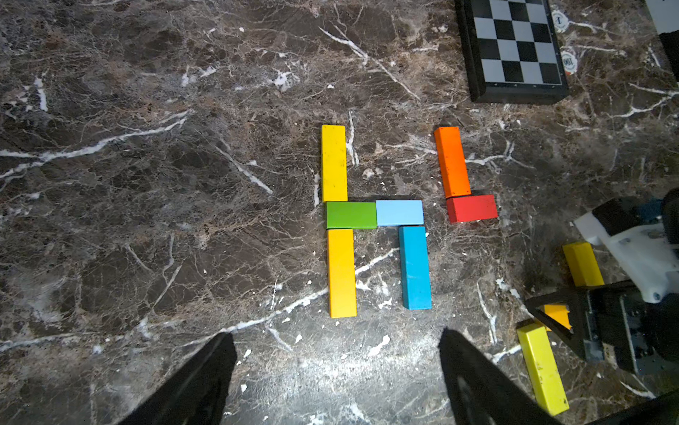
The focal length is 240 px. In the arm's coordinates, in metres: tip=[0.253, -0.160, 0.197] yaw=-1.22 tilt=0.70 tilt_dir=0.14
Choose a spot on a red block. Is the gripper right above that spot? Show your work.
Red block: pixel (468, 208)
Going straight down, the gripper lands at: (306, 289)
Error right in the picture: about 0.203 m
Error up in the picture: about 0.090 m
Picture right, in the arm's axes = (cos(yaw), sin(yaw)) = (cos(-1.22), sin(-1.22)) = (0.344, -0.939)
Picture up, in the arm's axes = (-sin(yaw), cos(yaw)) = (0.939, 0.344)
Move = error right * picture right + error up * picture up = 0.203 * (0.344, -0.939) + 0.090 * (0.939, 0.344) = (0.154, -0.160) m
New position = tip + move = (0.253, -0.160) + (0.154, -0.160) = (0.407, -0.320) m
Length of the move = sqrt(0.154^2 + (-0.160)^2) = 0.222 m
Lined up (within 0.02 m)? 0.222 >= 0.02, so no
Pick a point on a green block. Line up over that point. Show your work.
Green block: pixel (345, 214)
Going straight down, the gripper lands at: (306, 289)
Error right in the picture: about 0.042 m
Error up in the picture: about 0.079 m
Picture right, in the arm's axes = (cos(yaw), sin(yaw)) = (cos(-1.22), sin(-1.22)) = (0.344, -0.939)
Picture up, in the arm's axes = (-sin(yaw), cos(yaw)) = (0.939, 0.344)
Move = error right * picture right + error up * picture up = 0.042 * (0.344, -0.939) + 0.079 * (0.939, 0.344) = (0.089, -0.012) m
New position = tip + move = (0.253, -0.160) + (0.089, -0.012) = (0.342, -0.172) m
Length of the move = sqrt(0.089^2 + (-0.012)^2) = 0.090 m
Lined up already (within 0.02 m)? 0.090 >= 0.02, so no
